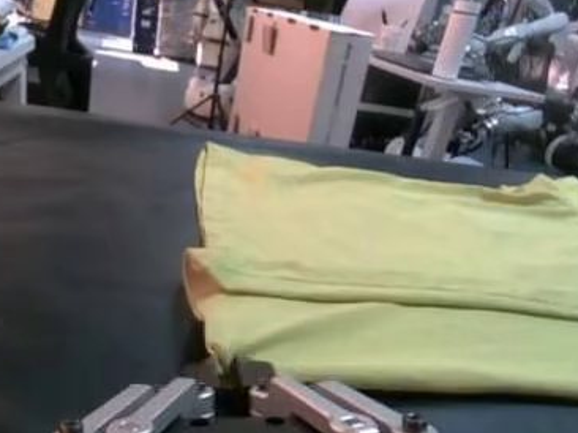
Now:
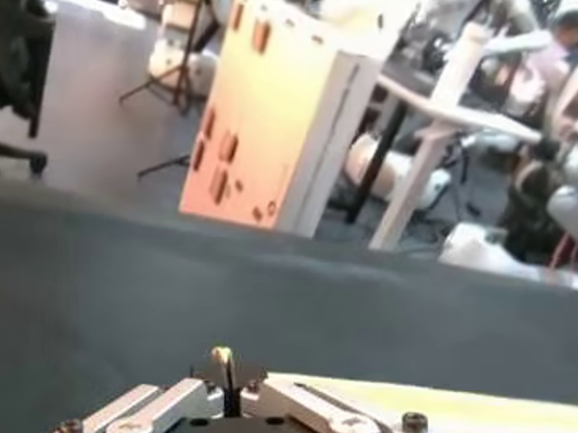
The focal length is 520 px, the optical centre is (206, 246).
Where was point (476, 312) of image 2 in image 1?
[420, 175]
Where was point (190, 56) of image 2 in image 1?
[220, 86]
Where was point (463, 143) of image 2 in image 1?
[487, 124]
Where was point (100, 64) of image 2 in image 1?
[139, 104]
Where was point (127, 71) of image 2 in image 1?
[164, 108]
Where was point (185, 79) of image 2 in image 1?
[217, 107]
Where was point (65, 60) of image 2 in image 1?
[108, 104]
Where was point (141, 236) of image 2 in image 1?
[147, 133]
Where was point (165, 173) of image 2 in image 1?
hidden
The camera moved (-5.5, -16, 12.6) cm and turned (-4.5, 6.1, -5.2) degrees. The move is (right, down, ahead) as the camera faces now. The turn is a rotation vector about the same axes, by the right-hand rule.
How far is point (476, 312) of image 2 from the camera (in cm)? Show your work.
Same point in image 1: (420, 175)
Lens distortion: small
Corrected for the turn = (420, 175) rotated by (4.5, -6.1, 5.2) degrees = (367, 153)
Shift in y = 153 - 312 = -159 px
Pixels from centre = 153 - 246 = -93 px
Depth = (focal length * move down - pixels from centre * move ahead) / shift = (520 * (-16) - (-93) * 12.6) / (-159) = (-8320 - (-1171.8)) / (-159) = -7148.2 / (-159) = 45.0 cm
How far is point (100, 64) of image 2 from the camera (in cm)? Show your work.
Same point in image 1: (139, 104)
Lens distortion: small
Corrected for the turn = (139, 104) rotated by (4.5, -6.1, 5.2) degrees = (95, 48)
Shift in y = 48 - 64 = -16 px
Pixels from centre = 48 - 246 = -198 px
Depth = (focal length * move down - pixels from centre * move ahead) / shift = (520 * (-16) - (-198) * 12.6) / (-16) = (-8320 - (-2494.8)) / (-16) = -5825.2 / (-16) = 364.1 cm
